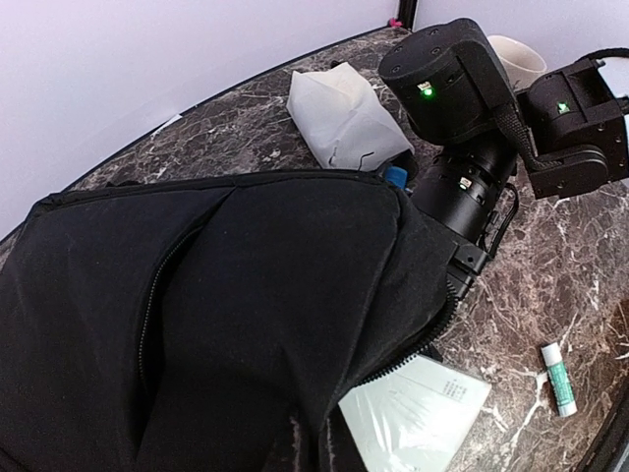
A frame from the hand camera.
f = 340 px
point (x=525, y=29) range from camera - 46.9 centimeters
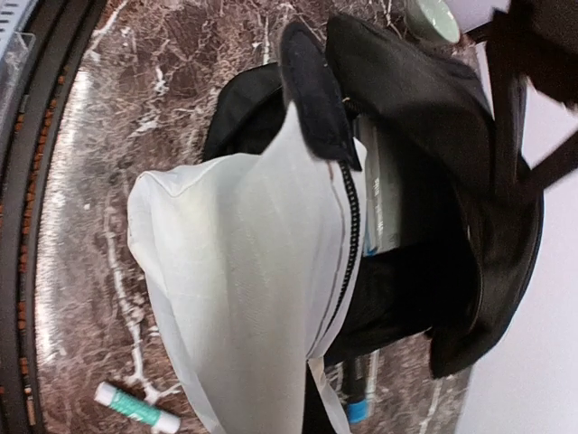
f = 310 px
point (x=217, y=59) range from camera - 28.8 centimeters
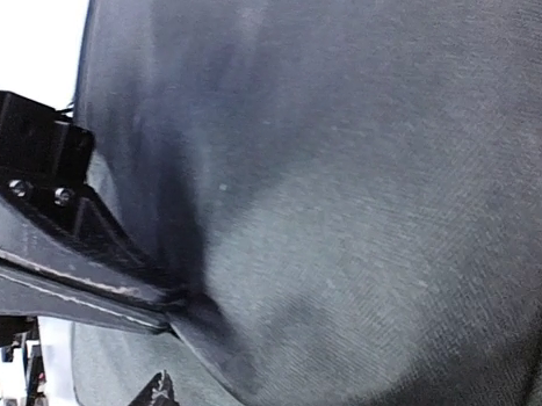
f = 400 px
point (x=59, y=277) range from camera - 9.6 centimeters
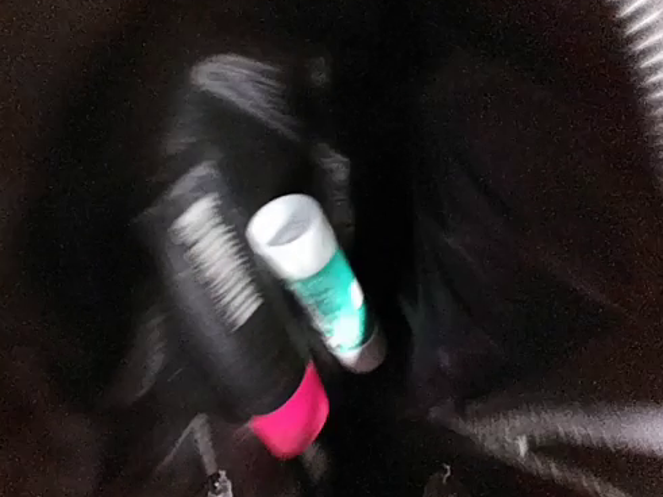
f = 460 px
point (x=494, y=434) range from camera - 9.4 centimeters
